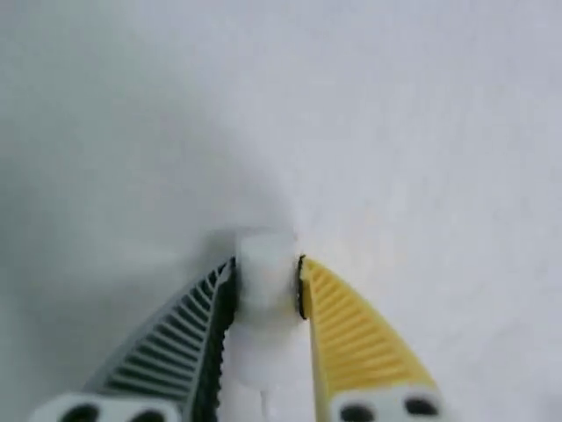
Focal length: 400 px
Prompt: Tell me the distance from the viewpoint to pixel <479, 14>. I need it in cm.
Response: 12.6 cm

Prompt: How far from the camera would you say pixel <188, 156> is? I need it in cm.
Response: 13.8 cm

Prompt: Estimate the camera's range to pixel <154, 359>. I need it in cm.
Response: 8.7 cm

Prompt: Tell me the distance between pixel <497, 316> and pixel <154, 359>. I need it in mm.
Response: 127 mm

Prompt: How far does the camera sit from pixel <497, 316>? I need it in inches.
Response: 5.9 in

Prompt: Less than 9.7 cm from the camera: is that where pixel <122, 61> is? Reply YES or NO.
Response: NO

